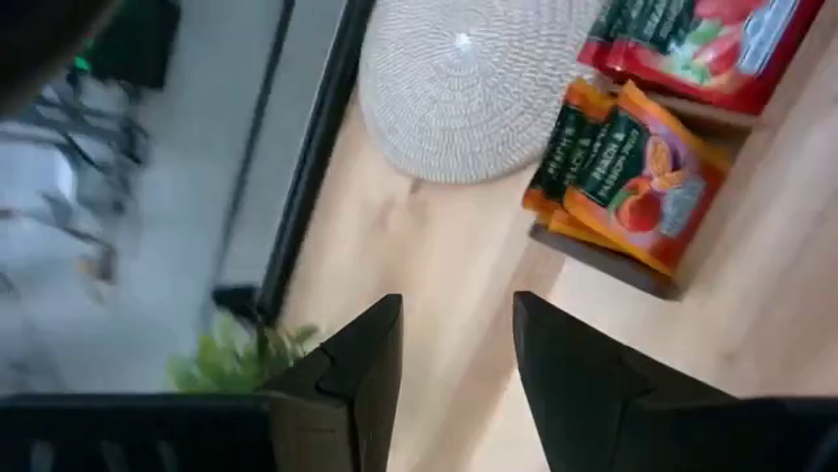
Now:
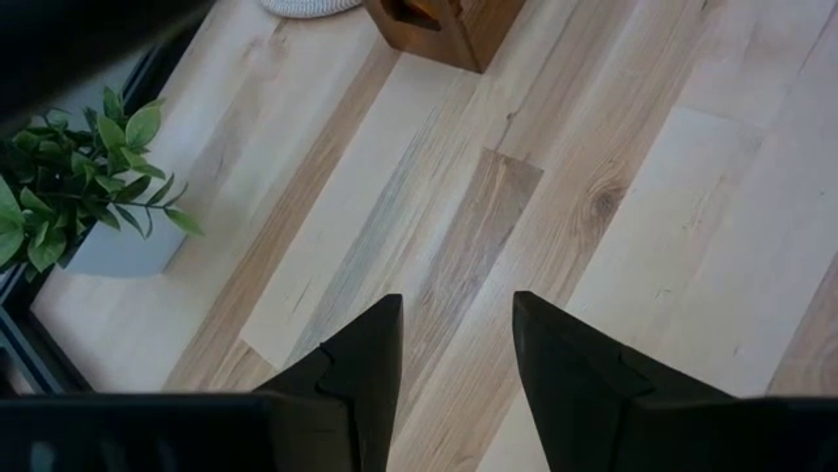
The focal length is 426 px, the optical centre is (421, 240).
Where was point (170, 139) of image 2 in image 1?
[328, 300]
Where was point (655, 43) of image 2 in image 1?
out of view
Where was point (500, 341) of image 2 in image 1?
out of view
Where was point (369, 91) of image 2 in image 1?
[540, 287]
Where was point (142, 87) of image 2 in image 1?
[289, 247]
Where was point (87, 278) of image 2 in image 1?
hidden
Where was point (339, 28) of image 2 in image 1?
[488, 198]
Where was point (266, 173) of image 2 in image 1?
[437, 361]
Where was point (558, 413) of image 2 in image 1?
on the gripper
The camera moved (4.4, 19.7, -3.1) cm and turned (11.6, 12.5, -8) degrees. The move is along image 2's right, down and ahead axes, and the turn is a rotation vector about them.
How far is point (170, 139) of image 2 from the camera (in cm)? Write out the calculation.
Match in image 1: (328, 300)
Lens distortion: small
With the camera's turn undone = (328, 300) rotated by (-11.6, -12.5, 8) degrees = (201, 378)
Disparity in y = 378 - 139 = 239 px
Pixels from centre = 378 - 240 = 138 px
Depth = (focal length * move down - pixels from centre * move ahead) / disparity = (426 * 19.7 - 138 * (-3.1)) / 239 = (8392.2 - (-427.8)) / 239 = 8820 / 239 = 36.9 cm
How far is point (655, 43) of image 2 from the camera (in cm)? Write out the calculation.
Match in image 1: out of view, so can't triangulate
Estimated depth: about 23.4 cm
